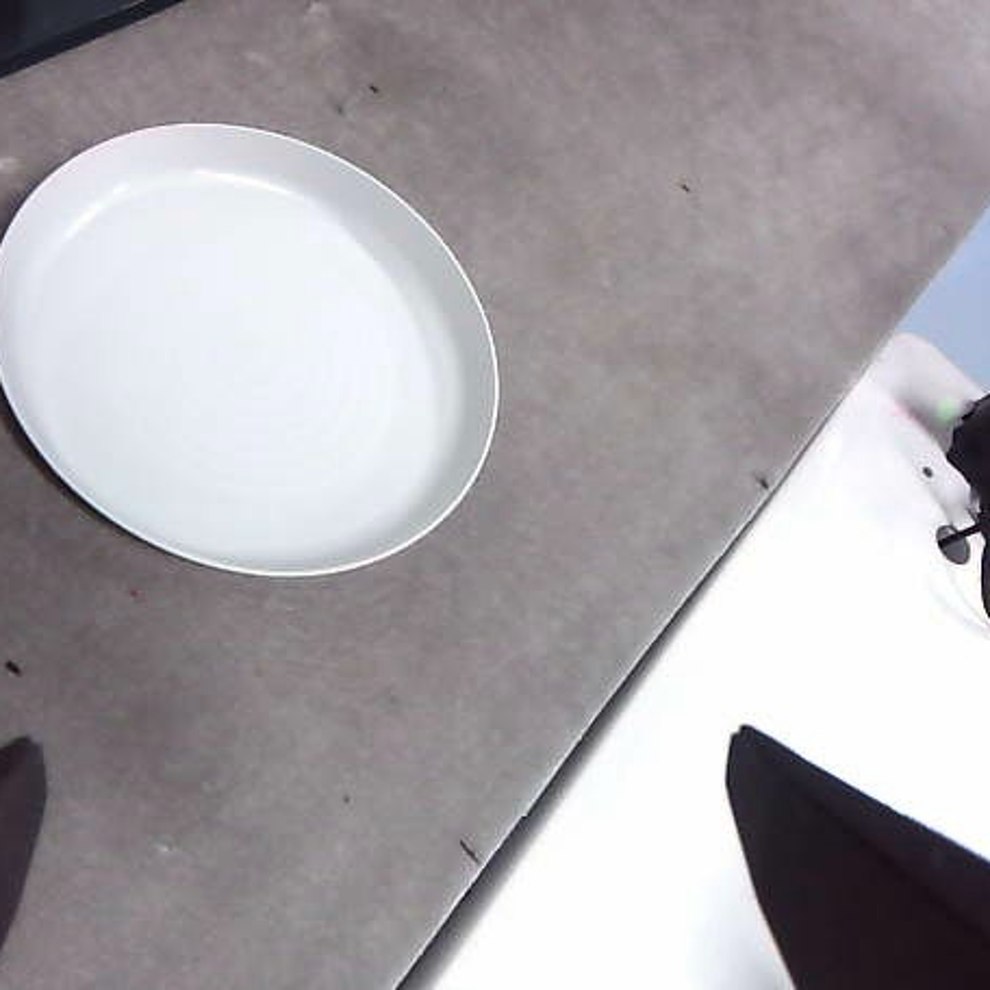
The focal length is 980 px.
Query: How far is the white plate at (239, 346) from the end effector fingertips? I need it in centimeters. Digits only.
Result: 27.0
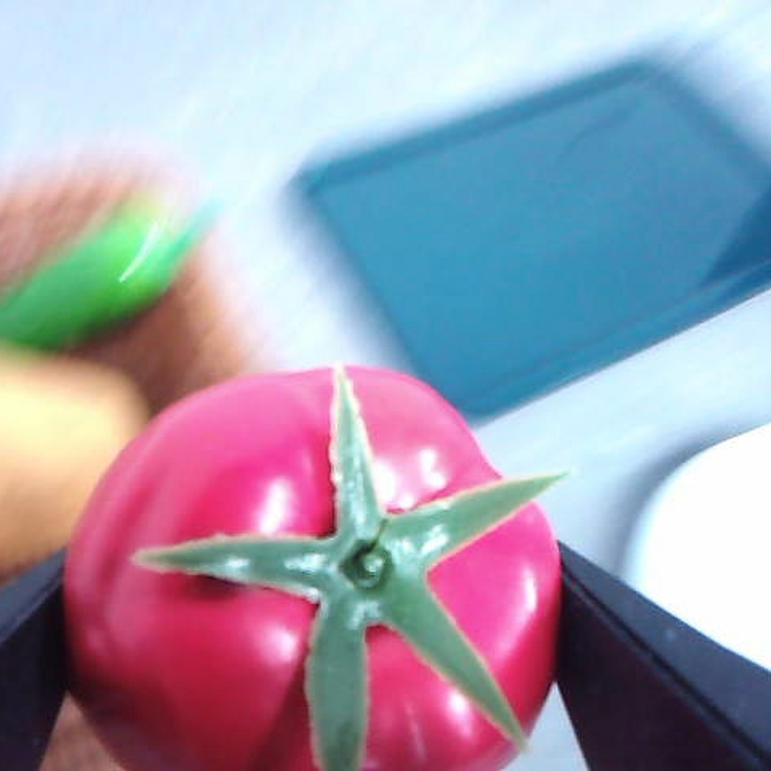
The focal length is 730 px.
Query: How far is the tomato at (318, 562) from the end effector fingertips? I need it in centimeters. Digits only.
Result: 2.5
